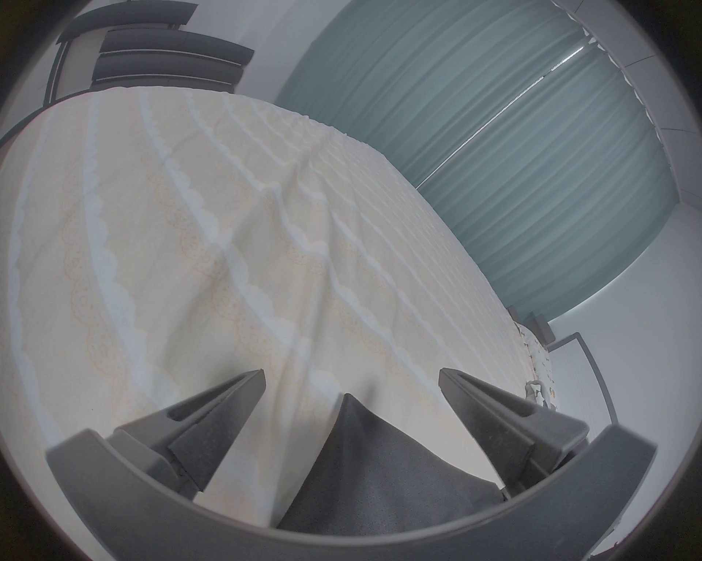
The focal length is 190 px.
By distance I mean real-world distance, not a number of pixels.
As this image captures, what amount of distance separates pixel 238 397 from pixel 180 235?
0.346ft

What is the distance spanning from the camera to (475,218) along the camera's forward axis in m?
1.233

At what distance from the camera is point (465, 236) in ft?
4.351

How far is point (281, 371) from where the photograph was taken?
101mm

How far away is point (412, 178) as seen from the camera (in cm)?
130.0

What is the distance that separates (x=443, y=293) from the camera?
0.350 meters

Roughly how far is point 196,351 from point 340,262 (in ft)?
0.478

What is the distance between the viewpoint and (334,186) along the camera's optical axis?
28.7 centimetres

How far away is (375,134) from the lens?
4.084ft

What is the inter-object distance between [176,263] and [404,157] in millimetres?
1566

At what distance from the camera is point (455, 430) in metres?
0.167

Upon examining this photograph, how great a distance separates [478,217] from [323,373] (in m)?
1.569

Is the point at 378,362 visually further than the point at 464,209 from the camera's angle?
No

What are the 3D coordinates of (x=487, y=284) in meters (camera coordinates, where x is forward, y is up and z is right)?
(0.977, -0.022, 0.812)

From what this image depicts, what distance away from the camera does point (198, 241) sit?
103 mm

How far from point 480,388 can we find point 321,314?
113 millimetres

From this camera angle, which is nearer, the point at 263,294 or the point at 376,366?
the point at 263,294

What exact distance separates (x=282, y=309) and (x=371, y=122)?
5.454 ft

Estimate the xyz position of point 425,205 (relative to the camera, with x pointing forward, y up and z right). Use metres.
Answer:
(0.898, 0.385, 0.387)

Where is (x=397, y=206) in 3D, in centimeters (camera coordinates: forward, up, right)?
(47.8, 19.7, 12.7)

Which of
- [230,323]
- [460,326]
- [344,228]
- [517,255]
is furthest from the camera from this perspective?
[517,255]

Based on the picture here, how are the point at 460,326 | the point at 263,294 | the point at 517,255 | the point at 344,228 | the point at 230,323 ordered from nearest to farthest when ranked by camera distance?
1. the point at 230,323
2. the point at 263,294
3. the point at 344,228
4. the point at 460,326
5. the point at 517,255
